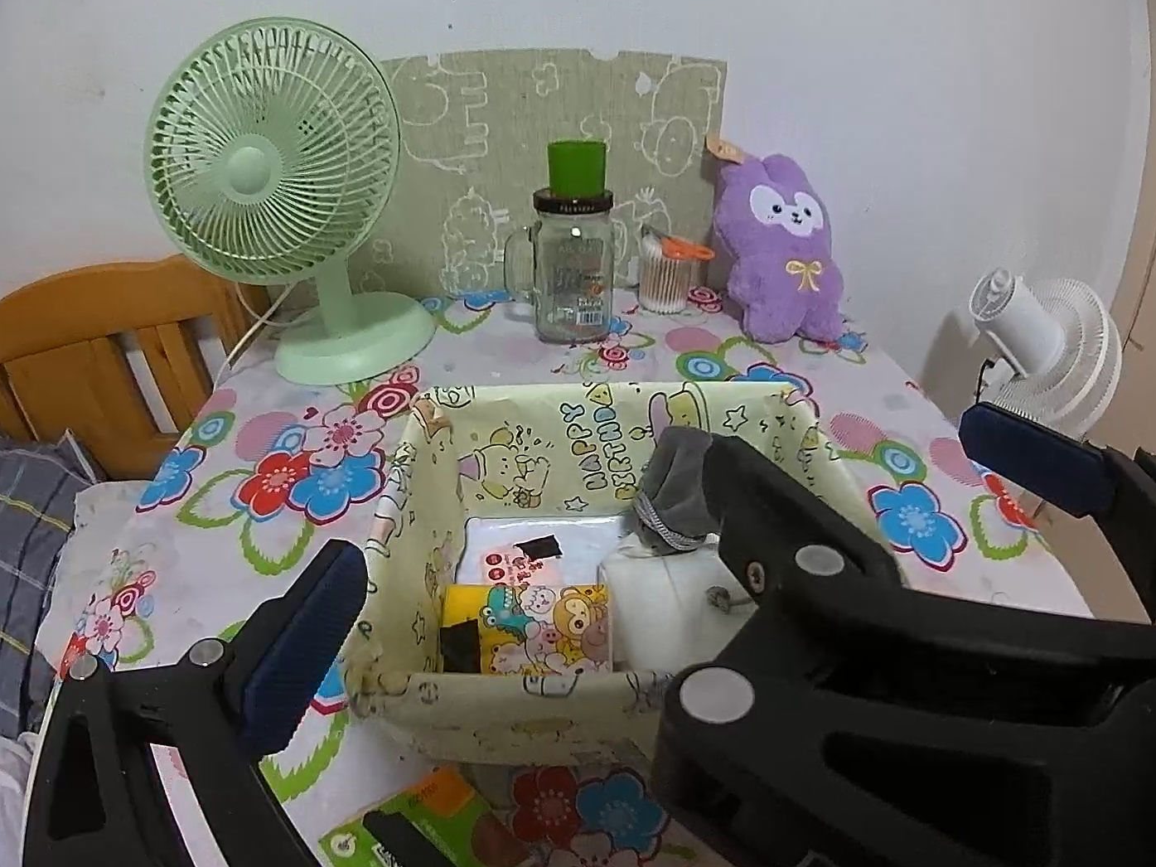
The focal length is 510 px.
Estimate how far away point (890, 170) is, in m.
0.549
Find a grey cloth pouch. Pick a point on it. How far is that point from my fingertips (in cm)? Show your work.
Where the fingertips would meet: at (573, 532), depth ≈ 13.1 cm
Grey cloth pouch: at (677, 521), depth ≈ 22.6 cm
Forward = object depth - fingertip depth = 22.6 - 13.1 = 9.5 cm
Right of the fingertips ≈ 4.8 cm
Down from the fingertips ≈ 2.1 cm
Straight-line distance = √(forward² + right² + down²) = √(9.5² + 4.8² + 2.1²) = 10.8 cm
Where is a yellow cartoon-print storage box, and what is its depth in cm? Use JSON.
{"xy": [520, 450], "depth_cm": 26.3}
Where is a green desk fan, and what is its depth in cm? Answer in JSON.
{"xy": [272, 143], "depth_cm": 27.3}
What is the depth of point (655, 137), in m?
0.518
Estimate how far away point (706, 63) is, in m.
0.469
